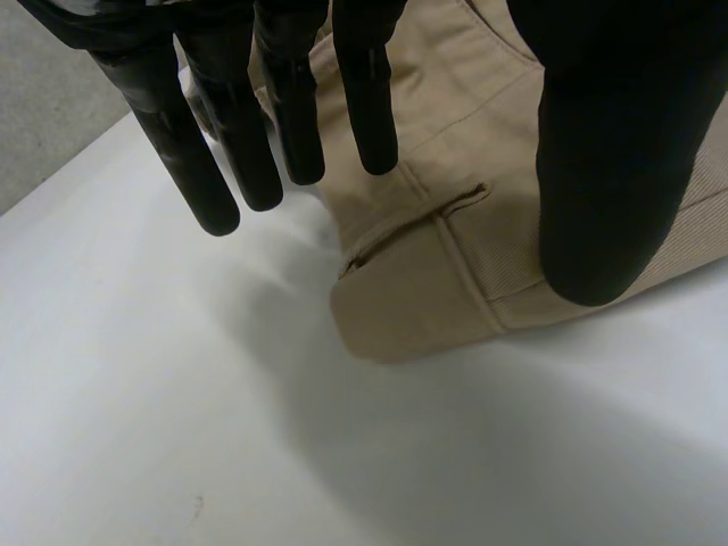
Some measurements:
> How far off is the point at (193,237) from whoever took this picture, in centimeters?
Approximately 36.0 centimeters.
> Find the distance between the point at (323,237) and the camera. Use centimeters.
Approximately 31.2 centimeters.
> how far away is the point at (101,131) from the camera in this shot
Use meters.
Approximately 0.571 meters.
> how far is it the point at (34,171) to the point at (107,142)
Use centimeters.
Approximately 10.2 centimeters.
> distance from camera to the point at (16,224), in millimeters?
Approximately 478 millimeters.
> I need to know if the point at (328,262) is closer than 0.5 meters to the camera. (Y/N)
Y.
